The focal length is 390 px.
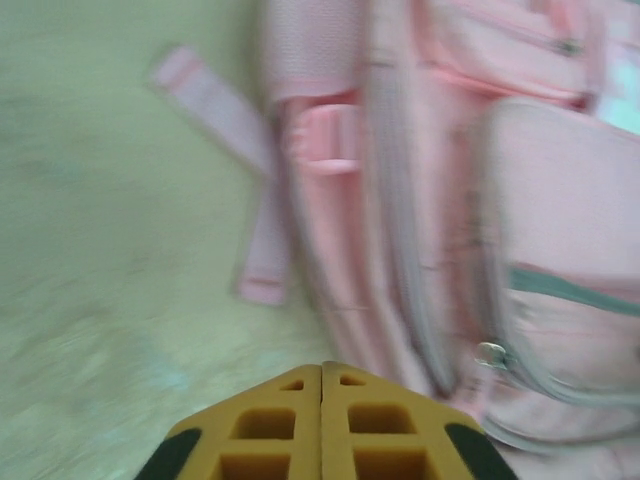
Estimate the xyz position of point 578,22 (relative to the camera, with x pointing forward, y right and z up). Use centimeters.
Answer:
(24.7, 16.8, 13.8)

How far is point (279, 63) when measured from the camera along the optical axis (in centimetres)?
19.1

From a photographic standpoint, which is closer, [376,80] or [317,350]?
[376,80]

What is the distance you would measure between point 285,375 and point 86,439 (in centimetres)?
12.7

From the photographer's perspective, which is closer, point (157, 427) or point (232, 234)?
point (157, 427)

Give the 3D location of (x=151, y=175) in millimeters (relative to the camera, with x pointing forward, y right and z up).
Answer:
(190, -81, 30)

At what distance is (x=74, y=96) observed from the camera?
0.591 ft

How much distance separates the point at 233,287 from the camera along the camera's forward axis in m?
0.199

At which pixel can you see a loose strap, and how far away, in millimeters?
[263,231], 212 millimeters

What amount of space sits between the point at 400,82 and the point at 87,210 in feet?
0.509

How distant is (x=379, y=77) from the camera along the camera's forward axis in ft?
0.583

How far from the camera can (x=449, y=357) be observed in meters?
0.171

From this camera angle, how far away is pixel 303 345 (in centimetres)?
21.1

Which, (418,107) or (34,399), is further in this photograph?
(418,107)

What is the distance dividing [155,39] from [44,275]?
0.428 feet

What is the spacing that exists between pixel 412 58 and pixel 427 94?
19 mm

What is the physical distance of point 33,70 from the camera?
17.4cm

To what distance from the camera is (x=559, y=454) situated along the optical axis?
0.608ft
